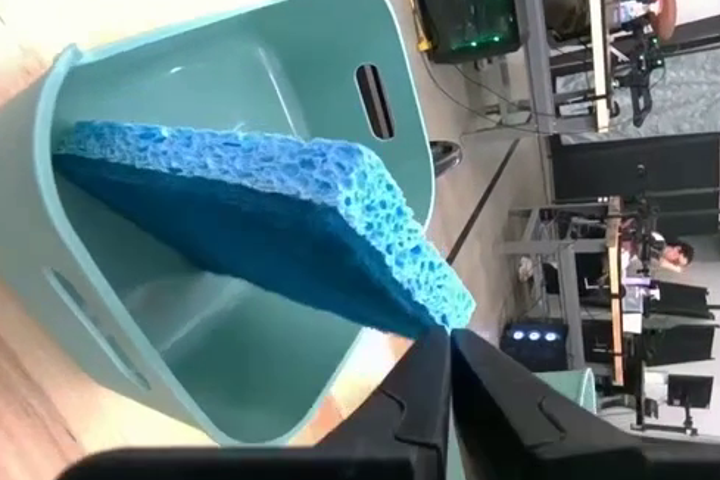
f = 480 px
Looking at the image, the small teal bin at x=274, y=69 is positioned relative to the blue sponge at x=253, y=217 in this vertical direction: up.
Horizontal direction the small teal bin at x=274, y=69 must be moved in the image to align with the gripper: right.
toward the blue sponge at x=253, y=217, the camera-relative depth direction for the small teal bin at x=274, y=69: closer
